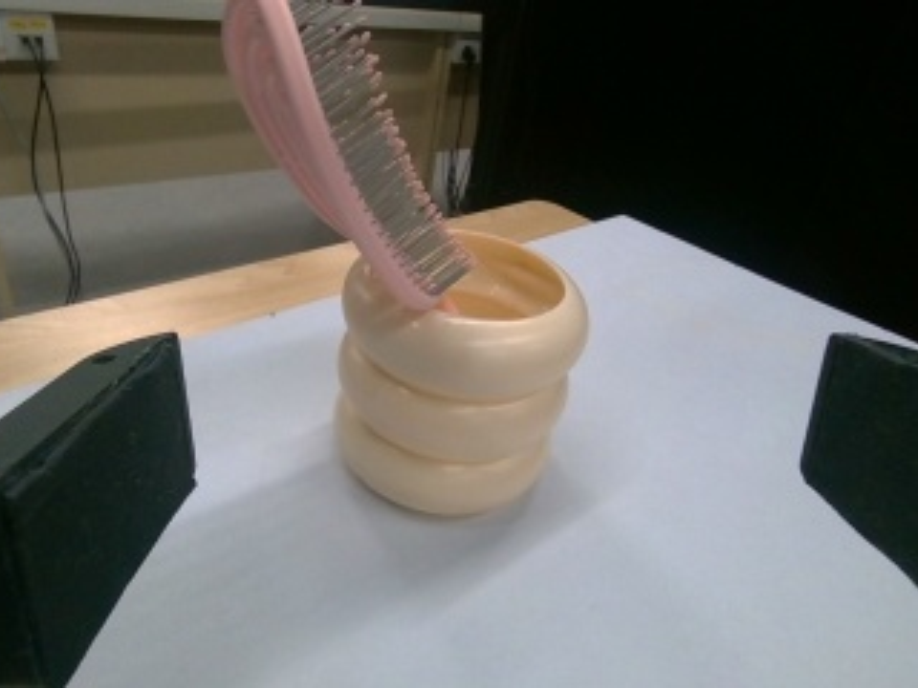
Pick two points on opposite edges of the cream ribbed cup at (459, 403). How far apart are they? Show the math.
Actual span ≈ 12.7 cm
Edge pixels: (454, 515), (468, 234)
Span in pixels = √((468 - 454)² + (515 - 234)²) = 281 px
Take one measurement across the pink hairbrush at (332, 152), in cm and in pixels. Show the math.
Actual span ≈ 3.4 cm
Edge pixels: (289, 172), (394, 125)
Span in pixels = √((394 - 289)² + (172 - 125)²) = 115 px
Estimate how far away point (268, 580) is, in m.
0.24
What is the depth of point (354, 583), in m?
0.24
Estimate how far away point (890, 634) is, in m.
0.26
